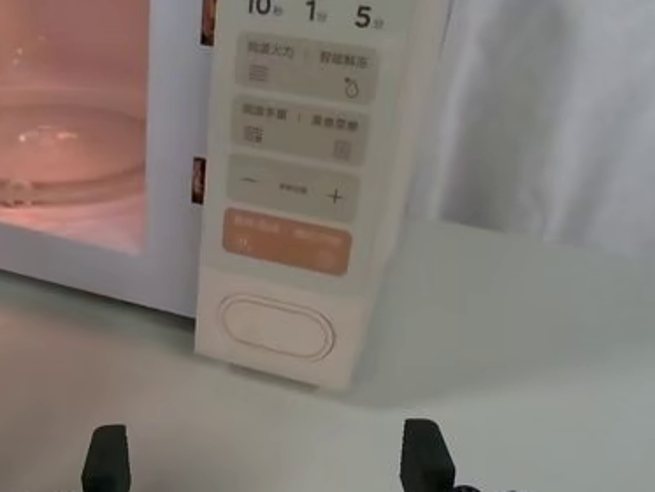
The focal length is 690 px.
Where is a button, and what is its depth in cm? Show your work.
Pixel: (276, 329)
Edge pixels: (220, 311), (335, 343)
Apparent size = sqrt((335 - 220)^2 + (343 - 311)^2) = 119 px
Actual size: about 5.7 cm
Distance from the camera = focal length * actual size / apparent size = 690 * 5.7 / 119 = 33.1 cm
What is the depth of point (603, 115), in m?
0.566
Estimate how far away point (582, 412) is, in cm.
35.9
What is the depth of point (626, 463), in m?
0.329
